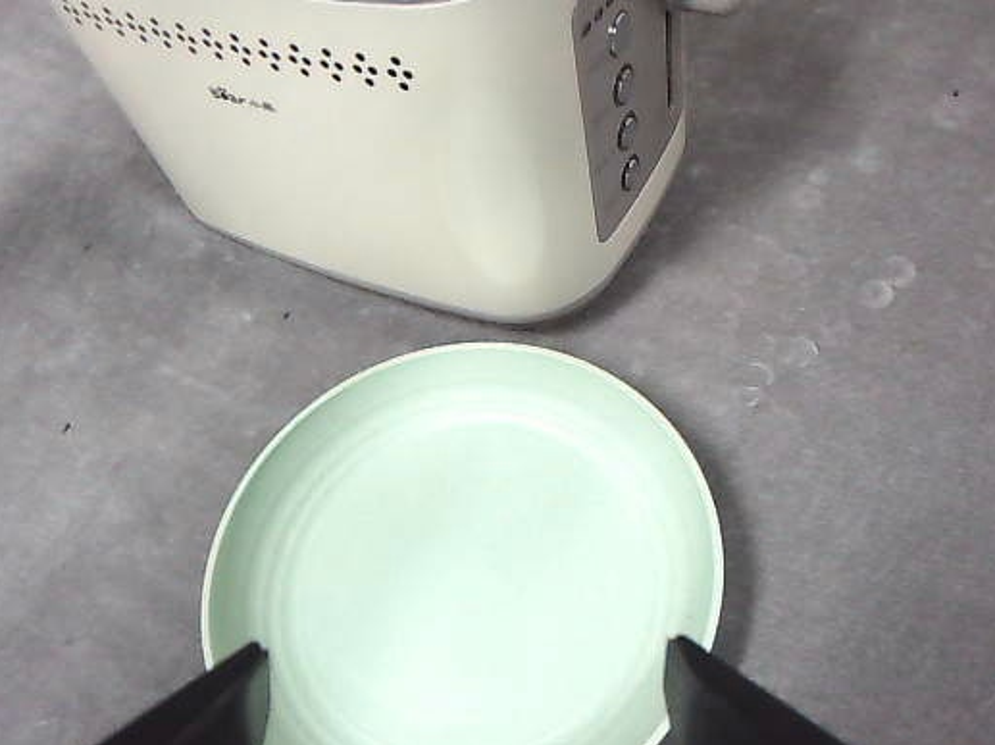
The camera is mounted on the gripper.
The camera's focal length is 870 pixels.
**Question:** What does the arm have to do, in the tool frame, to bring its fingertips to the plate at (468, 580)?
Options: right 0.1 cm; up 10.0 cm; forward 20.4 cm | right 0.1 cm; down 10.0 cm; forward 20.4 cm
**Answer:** right 0.1 cm; down 10.0 cm; forward 20.4 cm

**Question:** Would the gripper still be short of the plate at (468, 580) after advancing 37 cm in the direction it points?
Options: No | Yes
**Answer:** No

